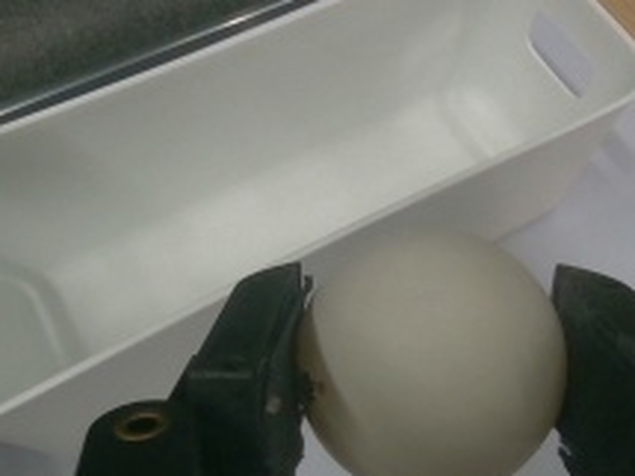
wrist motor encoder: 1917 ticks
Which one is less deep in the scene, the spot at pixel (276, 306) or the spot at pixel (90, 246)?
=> spot at pixel (276, 306)
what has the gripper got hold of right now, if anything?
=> it's holding a pale, off-white ball between its jaws.
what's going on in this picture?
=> a gripper with dark jaws is holding a pale round ball next to an empty white plastic bin on a white surface.
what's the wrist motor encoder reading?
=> it's reading 1917 ticks.
